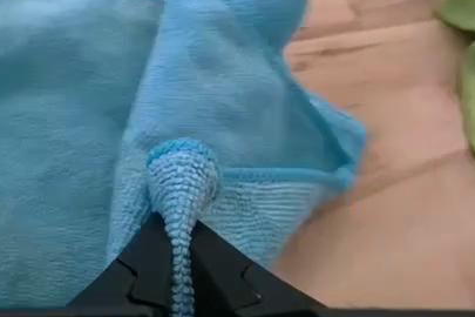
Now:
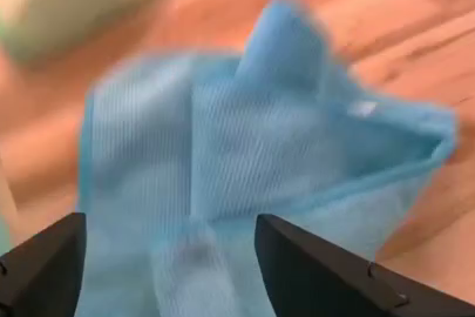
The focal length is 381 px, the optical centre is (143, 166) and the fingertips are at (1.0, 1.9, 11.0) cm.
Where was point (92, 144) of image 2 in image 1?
out of view
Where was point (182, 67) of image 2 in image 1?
out of view
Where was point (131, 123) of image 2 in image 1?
[23, 36]
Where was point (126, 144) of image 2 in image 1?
[7, 59]
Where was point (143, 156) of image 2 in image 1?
[26, 78]
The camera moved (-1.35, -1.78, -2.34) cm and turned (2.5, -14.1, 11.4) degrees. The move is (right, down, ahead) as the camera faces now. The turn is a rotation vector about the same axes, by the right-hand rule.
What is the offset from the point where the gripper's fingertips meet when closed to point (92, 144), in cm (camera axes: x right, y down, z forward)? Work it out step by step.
In image 1: out of view, so can't triangulate
Depth by eye ~ 18.9 cm
Right of the camera = (x - centre x) * depth / focal length = (92 - 143) * 18.9 / 381 = -2.5 cm
Down from the camera = (y - centre y) * depth / focal length = (144 - 166) * 18.9 / 381 = -1.1 cm
Offset = (right, down, depth) - fingertips = (-2.5, -1.1, 18.9) - (1.0, 1.9, 11.0) = (-3.5, -3.0, 7.9) cm
Would the fingertips close on that exact spot? no
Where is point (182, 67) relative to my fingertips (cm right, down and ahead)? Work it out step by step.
In image 1: out of view, so can't triangulate
Depth by eye ~ 20.4 cm
Right of the camera = (x - centre x) * depth / focal length = (182 - 143) * 20.4 / 381 = 2.1 cm
Down from the camera = (y - centre y) * depth / focal length = (67 - 166) * 20.4 / 381 = -5.3 cm
Offset = (right, down, depth) - fingertips = (2.1, -5.3, 20.4) - (1.0, 1.9, 11.0) = (1.1, -7.2, 9.4) cm
Would the fingertips close on that exact spot? no
